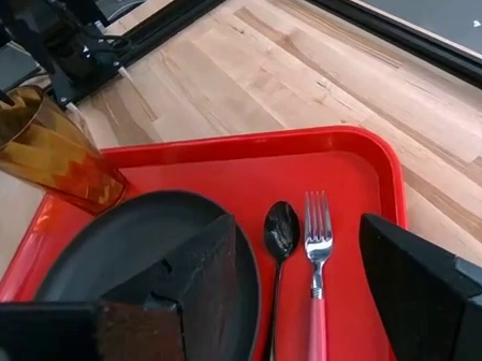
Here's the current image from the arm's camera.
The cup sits thirty-two centimetres from the camera.
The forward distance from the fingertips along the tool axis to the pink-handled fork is twenty-two centimetres.
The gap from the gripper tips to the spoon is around twenty-four centimetres.
